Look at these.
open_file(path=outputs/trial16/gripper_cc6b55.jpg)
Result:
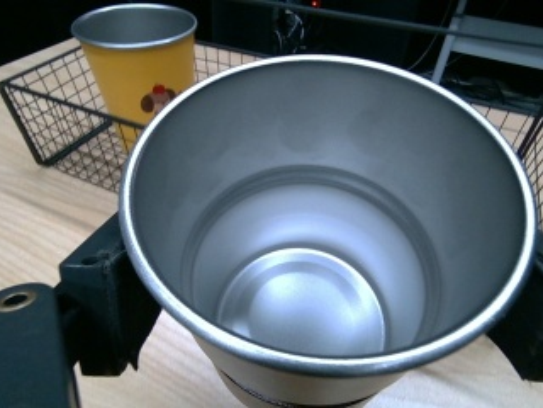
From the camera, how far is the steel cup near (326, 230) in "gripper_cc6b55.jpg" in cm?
13
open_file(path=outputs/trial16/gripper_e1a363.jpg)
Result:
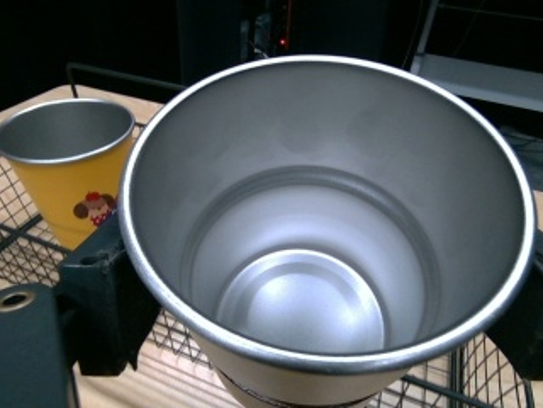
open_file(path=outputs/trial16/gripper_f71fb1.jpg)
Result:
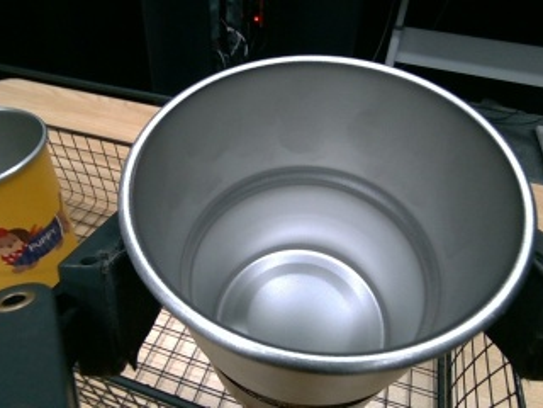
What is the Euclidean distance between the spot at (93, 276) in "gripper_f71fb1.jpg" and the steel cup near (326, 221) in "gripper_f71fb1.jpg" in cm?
8
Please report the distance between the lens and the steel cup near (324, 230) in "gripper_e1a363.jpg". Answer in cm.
13
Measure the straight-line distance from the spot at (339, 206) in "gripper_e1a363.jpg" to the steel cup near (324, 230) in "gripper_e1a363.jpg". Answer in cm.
1
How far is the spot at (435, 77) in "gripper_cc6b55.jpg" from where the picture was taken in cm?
161
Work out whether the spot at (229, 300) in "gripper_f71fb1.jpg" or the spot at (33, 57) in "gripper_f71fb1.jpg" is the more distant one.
spot at (33, 57) in "gripper_f71fb1.jpg"
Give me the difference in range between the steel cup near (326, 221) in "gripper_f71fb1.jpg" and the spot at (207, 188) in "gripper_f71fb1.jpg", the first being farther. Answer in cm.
3
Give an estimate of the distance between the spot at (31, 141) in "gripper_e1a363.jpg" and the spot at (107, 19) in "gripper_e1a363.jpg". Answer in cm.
124
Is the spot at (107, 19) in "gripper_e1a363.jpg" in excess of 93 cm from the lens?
Yes.
